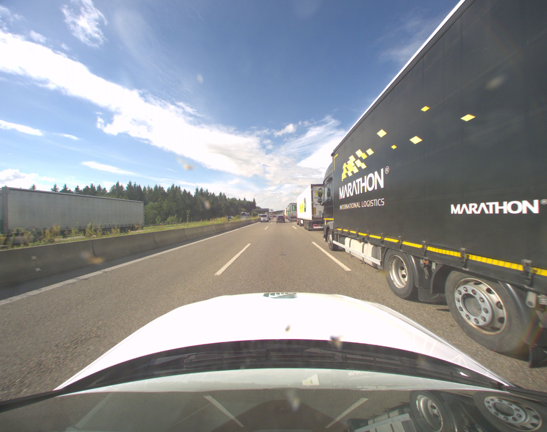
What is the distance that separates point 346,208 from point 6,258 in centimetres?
893

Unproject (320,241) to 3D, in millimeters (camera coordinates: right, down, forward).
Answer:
(2432, 1495, 11503)

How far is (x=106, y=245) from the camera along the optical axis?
787cm

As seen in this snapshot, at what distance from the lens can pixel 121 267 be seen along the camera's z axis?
21.1 feet

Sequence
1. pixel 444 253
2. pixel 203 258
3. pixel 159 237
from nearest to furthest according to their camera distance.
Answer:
pixel 444 253 < pixel 203 258 < pixel 159 237

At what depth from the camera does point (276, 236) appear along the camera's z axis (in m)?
14.5

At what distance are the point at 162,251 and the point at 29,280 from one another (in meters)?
4.17

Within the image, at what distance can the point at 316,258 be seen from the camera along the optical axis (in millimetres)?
7209

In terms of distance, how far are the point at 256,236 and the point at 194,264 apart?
8630mm

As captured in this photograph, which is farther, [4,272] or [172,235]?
[172,235]

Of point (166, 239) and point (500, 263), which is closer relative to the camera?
point (500, 263)

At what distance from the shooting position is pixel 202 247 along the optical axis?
10.5 metres

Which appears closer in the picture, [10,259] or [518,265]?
[518,265]

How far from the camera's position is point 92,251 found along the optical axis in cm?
729

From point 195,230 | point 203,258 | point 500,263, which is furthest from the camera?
point 195,230

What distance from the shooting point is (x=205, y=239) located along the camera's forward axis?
1405 centimetres

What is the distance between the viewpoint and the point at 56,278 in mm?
5315

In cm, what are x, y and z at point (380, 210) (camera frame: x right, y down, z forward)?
(222, -9, 440)

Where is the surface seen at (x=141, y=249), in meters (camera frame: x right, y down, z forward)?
(-6.36, 1.60, 9.56)

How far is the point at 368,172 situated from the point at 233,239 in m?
10.6

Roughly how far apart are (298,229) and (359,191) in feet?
53.3

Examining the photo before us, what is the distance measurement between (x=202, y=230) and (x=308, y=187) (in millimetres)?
9821

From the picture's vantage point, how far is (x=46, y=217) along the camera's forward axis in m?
15.8
